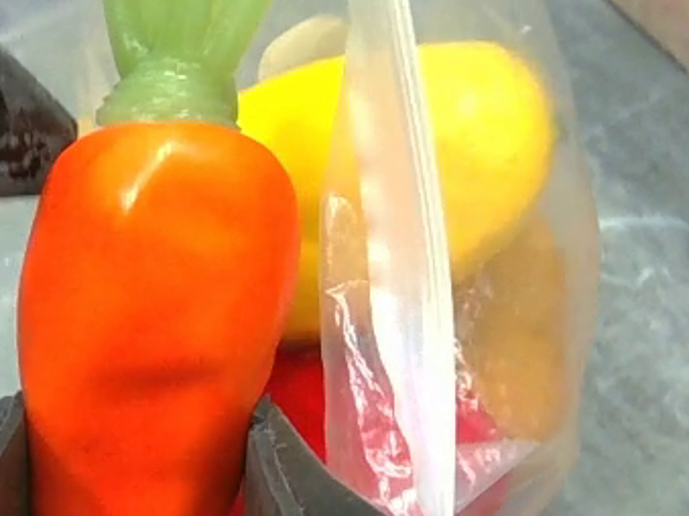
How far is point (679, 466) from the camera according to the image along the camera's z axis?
337 mm

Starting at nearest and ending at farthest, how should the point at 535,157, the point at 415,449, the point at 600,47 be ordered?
the point at 415,449
the point at 535,157
the point at 600,47

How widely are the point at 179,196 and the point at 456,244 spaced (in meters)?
0.08

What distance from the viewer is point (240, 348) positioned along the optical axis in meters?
0.13

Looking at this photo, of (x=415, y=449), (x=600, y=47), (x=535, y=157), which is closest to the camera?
(x=415, y=449)

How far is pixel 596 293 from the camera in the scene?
37.0 cm

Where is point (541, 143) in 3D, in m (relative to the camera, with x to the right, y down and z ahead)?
(0.039, -0.023, 0.194)

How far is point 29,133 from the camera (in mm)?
137

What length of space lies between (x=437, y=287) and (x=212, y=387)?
0.148ft

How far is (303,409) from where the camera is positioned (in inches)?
7.00

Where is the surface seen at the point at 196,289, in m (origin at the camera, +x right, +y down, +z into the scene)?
(-0.021, 0.004, 0.121)

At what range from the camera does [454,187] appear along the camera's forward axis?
0.18m

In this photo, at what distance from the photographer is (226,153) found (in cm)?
12.5

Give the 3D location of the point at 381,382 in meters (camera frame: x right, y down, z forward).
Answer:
(0.006, 0.022, 0.155)

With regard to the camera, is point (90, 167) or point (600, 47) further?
point (600, 47)

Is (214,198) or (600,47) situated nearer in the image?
(214,198)

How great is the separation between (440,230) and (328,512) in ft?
0.22

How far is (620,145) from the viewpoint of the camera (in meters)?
0.42

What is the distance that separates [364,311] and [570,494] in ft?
0.66

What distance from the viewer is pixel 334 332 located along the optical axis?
0.539 feet

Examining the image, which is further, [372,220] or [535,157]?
[535,157]

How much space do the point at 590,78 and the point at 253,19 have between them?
0.33m

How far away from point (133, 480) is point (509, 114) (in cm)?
10.9
